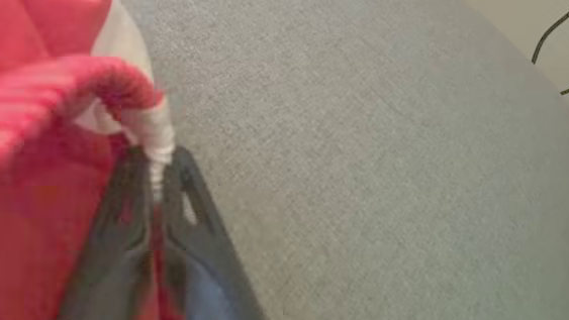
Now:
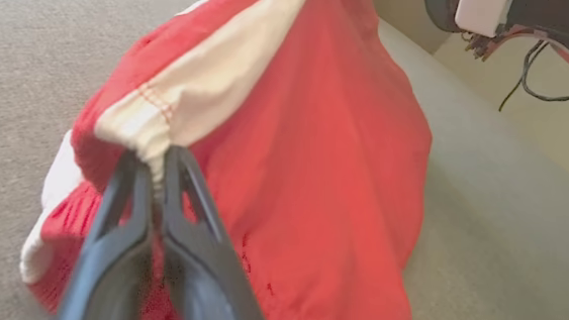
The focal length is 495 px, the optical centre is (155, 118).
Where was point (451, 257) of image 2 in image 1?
out of view
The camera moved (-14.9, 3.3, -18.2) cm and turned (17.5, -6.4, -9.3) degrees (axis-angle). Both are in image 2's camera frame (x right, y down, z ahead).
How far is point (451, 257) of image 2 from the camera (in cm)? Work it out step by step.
Same point in image 1: out of view, so can't triangulate
Estimated depth ~ 28.4 cm
